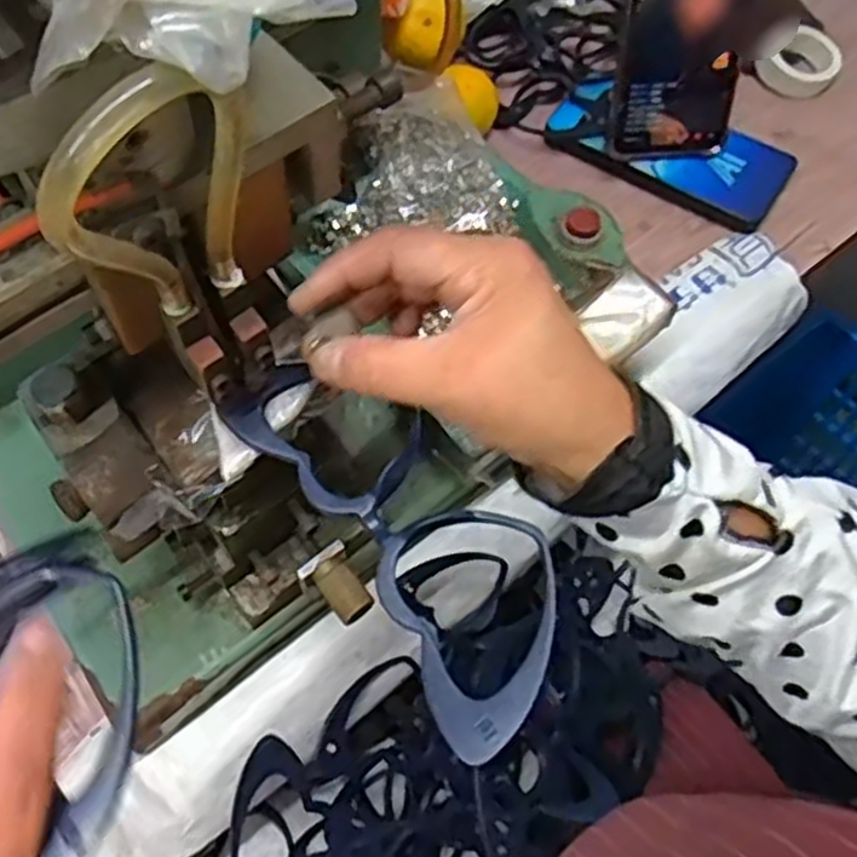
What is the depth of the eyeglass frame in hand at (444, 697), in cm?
29.1
